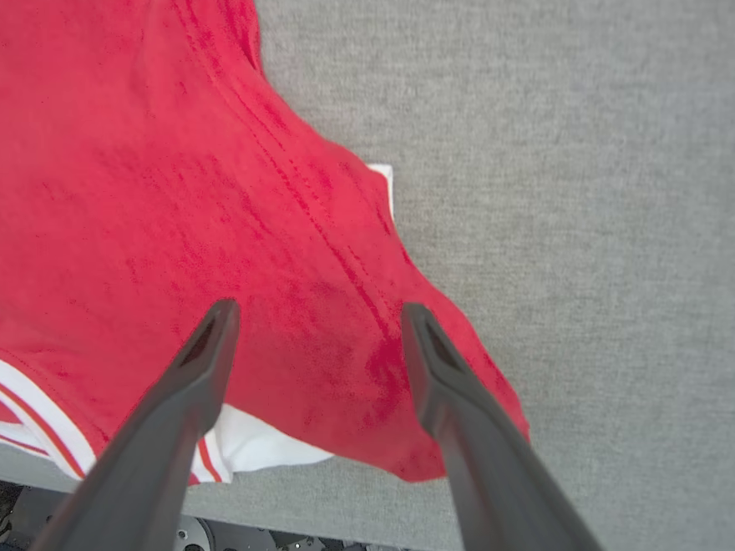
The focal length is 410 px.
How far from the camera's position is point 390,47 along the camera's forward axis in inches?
5.69

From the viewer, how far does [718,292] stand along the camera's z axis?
16.1 centimetres

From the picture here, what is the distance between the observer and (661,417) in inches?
6.74

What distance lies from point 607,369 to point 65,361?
0.221 m

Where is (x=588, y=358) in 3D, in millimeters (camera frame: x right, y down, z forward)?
(81, 31, 166)

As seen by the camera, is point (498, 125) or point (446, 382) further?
point (498, 125)

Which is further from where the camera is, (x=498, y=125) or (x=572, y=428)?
(x=572, y=428)

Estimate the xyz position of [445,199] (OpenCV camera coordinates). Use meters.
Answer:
(0.027, -0.027, 0.153)

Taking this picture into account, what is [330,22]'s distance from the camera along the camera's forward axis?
0.469 ft

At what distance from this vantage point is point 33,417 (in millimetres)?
164

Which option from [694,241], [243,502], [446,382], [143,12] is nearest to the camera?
[446,382]

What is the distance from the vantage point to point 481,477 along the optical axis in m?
0.068

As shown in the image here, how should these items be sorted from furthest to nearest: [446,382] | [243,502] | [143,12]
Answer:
[243,502] > [143,12] > [446,382]

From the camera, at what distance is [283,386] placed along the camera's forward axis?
146 mm

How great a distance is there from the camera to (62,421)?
0.548 feet

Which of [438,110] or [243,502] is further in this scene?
[243,502]

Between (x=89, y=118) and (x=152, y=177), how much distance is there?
3.3 centimetres

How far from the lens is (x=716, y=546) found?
18.2 centimetres

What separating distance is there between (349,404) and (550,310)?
0.081 metres

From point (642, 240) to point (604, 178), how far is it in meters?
0.026

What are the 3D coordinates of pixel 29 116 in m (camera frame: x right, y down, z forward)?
(-0.129, -0.062, 0.136)

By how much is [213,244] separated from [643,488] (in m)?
0.195

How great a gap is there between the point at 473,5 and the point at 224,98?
9.1cm
